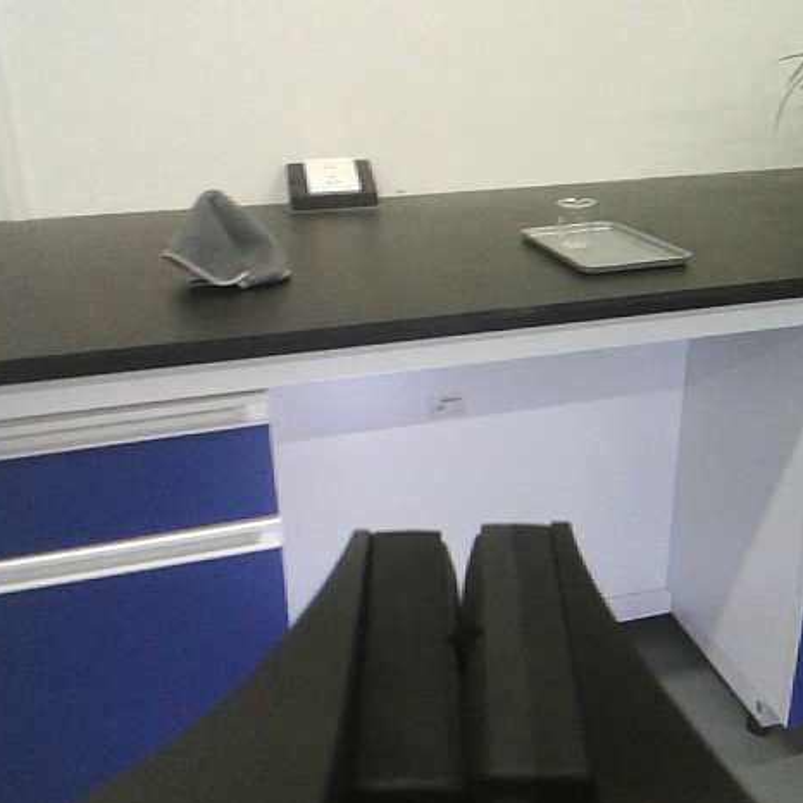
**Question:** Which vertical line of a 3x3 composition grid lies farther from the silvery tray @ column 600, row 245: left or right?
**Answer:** left

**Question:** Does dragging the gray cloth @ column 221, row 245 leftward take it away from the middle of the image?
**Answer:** yes

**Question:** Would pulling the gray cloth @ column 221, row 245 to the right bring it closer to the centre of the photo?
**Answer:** yes

